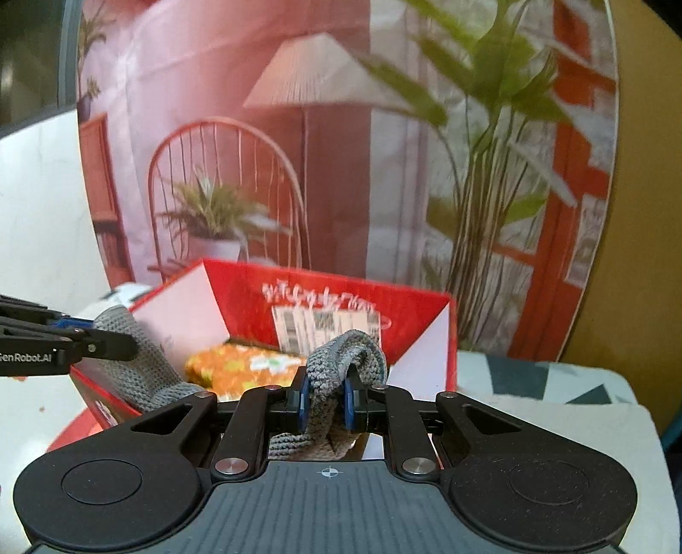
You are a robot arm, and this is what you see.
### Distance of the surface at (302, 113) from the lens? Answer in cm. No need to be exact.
Around 48 cm.

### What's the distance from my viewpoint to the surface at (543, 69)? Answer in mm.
I'd estimate 301 mm.

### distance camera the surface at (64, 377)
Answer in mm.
The surface at (64, 377) sits about 344 mm away.

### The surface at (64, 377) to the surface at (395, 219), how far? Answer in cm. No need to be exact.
~60 cm

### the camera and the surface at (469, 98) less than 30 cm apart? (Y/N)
N

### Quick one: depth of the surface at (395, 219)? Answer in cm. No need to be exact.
Close to 52 cm.

